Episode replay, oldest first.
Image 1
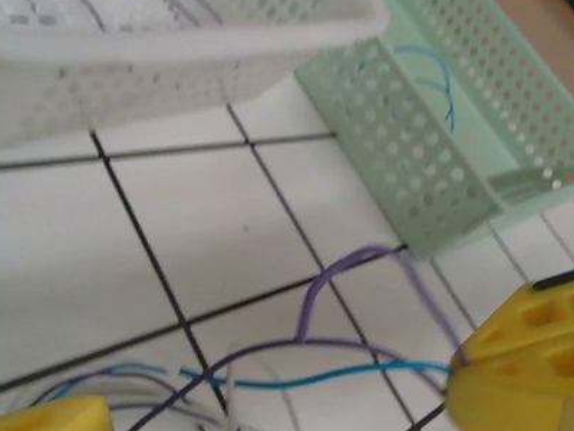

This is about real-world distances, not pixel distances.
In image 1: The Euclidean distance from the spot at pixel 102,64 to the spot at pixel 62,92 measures 0.04 m.
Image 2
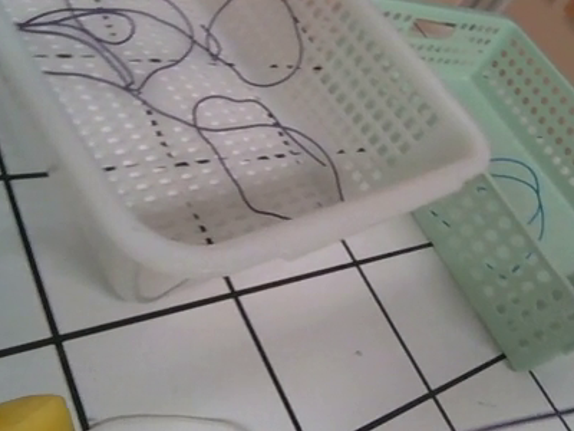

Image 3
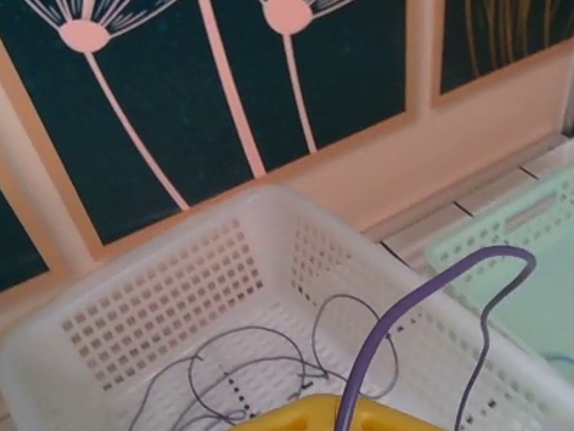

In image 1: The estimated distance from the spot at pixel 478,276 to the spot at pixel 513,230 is 0.09 m.
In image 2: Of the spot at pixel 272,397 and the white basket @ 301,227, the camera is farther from the spot at pixel 272,397.
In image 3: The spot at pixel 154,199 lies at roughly 0.47 m from the camera.
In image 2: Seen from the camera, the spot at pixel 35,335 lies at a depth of 0.28 m.
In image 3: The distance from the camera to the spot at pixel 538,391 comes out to 0.34 m.
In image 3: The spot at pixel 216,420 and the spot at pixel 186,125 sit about 0.23 m from each other.
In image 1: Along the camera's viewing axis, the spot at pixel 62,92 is 0.23 m out.
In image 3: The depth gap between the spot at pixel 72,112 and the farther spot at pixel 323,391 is 0.06 m.
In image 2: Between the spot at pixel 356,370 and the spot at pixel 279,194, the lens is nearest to the spot at pixel 356,370.
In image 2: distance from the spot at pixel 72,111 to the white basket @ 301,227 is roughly 0.20 m
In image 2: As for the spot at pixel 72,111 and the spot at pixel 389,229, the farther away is the spot at pixel 389,229.
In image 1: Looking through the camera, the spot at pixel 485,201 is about 0.34 m away.
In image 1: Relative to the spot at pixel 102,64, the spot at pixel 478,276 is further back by 0.22 m.
